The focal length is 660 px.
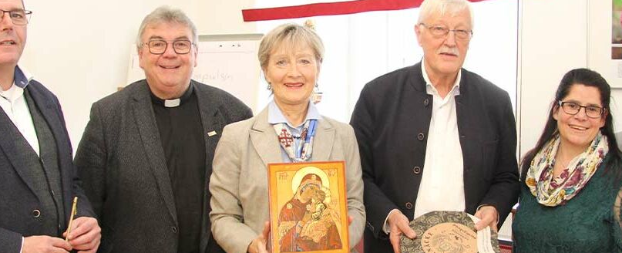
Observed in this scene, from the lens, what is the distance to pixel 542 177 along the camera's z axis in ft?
7.42

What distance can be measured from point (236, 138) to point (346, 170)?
14.4 inches

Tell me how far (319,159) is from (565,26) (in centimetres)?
172

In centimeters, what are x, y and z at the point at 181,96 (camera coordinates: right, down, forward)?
(-45, -10, 239)

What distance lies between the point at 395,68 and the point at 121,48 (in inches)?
77.0

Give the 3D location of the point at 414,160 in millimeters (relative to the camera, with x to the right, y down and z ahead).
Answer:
(361, 120, 2299)

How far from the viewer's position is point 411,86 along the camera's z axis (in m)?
2.39

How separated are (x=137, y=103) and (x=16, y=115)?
1.30ft

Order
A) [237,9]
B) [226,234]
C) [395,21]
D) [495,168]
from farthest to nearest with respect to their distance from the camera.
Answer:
[237,9], [395,21], [495,168], [226,234]

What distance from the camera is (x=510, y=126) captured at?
242cm

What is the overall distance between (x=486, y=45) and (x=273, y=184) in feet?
7.00

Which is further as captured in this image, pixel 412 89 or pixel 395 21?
pixel 395 21

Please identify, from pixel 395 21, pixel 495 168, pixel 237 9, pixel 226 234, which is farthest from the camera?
pixel 237 9

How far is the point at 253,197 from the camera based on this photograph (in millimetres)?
2044

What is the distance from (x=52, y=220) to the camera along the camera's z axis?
204cm

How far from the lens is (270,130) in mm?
2090

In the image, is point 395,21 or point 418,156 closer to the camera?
point 418,156

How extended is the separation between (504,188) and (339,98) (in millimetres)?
2137

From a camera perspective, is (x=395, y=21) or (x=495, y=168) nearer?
(x=495, y=168)

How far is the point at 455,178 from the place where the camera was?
7.52ft

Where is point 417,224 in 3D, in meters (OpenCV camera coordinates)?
(0.35, 0.32, 2.16)

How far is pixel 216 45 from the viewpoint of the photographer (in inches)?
178

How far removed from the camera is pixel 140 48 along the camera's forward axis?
2.34m
